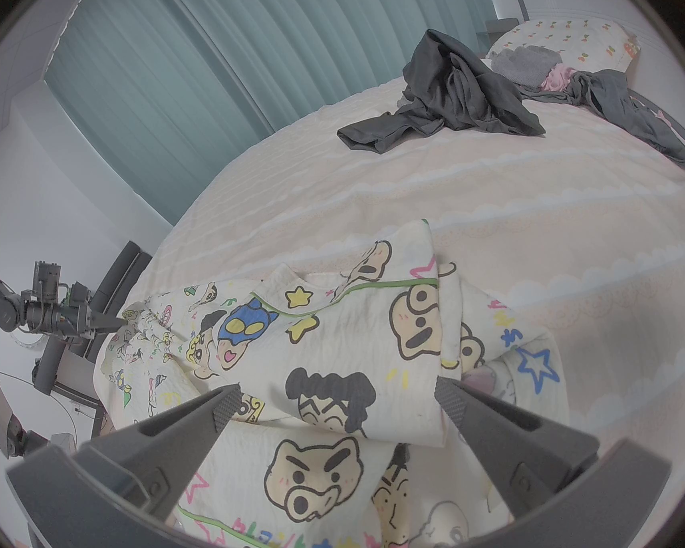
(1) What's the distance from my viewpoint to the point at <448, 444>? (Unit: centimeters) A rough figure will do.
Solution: Around 7cm.
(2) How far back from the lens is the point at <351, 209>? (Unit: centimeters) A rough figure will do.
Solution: Around 22cm.
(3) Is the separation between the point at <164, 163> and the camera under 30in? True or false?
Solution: False.
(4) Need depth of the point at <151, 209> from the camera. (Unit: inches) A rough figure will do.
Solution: Around 66in.
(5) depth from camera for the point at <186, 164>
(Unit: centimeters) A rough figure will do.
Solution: Around 142cm.
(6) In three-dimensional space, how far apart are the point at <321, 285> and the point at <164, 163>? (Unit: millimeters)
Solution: Around 2235mm.
